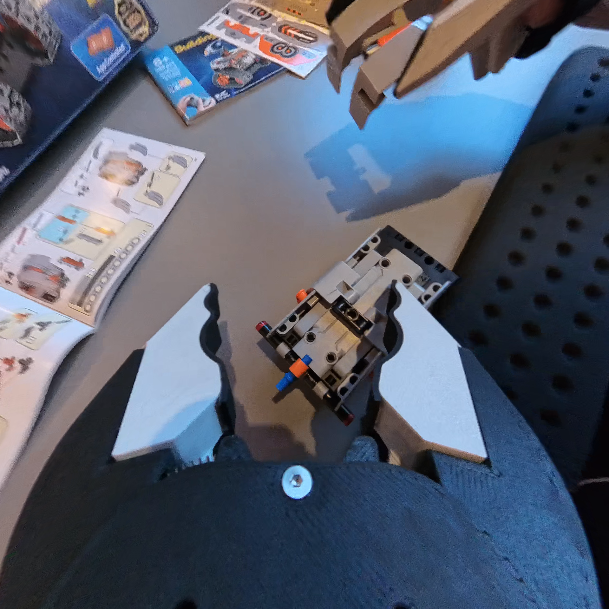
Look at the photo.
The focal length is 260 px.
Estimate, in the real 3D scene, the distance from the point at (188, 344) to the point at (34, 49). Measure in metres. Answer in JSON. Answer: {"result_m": 0.32}
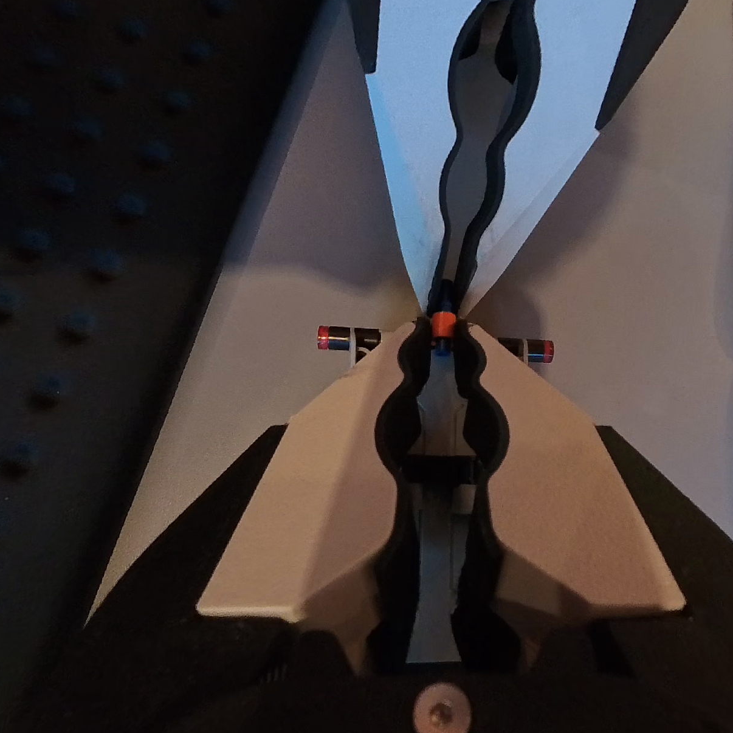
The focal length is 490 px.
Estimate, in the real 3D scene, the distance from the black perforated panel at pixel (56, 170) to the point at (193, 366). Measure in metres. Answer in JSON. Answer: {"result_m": 0.08}
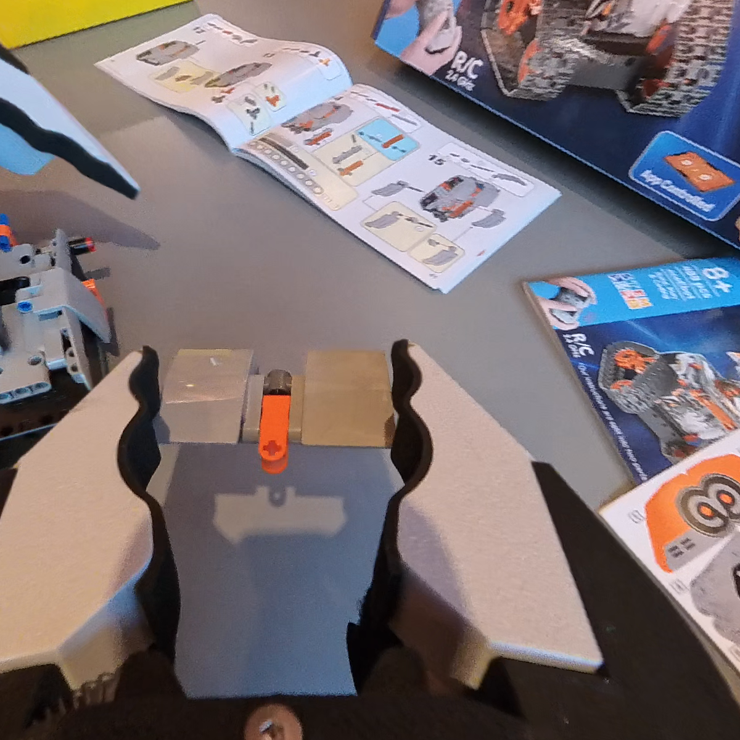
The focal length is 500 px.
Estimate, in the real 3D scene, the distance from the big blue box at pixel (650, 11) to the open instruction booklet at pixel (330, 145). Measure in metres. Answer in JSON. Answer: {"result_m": 0.18}
